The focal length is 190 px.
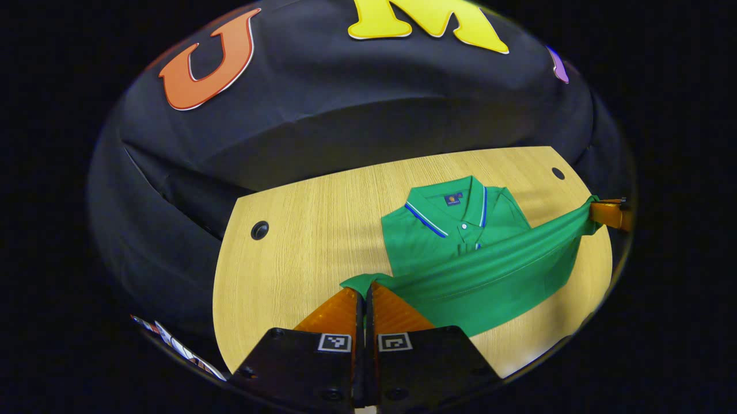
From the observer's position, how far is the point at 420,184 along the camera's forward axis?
0.383 meters

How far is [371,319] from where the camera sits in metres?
0.089

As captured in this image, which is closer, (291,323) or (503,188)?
(291,323)

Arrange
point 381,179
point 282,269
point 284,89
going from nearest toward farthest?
point 284,89 → point 282,269 → point 381,179

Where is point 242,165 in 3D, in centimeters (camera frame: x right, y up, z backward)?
(-30.4, 12.4, -36.0)

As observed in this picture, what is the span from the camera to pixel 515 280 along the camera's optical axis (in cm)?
20.0

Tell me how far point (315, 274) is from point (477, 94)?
1.708 ft

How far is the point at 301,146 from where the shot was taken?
1.161 ft

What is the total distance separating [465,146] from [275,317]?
2.010 feet

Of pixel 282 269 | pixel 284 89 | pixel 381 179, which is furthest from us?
pixel 381 179

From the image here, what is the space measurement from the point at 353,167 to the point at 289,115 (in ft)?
0.678

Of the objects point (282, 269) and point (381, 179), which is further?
point (381, 179)

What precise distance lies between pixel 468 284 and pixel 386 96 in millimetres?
382

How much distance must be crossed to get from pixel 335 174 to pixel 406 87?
0.287 meters

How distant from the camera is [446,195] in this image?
0.341m

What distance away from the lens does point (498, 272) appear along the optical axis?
0.712ft

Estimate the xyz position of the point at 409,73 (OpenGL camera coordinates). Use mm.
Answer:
(73, 271, -229)

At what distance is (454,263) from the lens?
242mm

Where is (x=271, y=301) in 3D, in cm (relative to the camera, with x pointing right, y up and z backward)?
(-18.3, -19.9, -27.7)

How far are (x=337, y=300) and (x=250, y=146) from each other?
1.267 ft

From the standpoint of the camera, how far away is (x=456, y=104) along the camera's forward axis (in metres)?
0.290

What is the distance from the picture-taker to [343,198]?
397mm

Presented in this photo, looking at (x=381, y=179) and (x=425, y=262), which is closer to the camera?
(x=425, y=262)
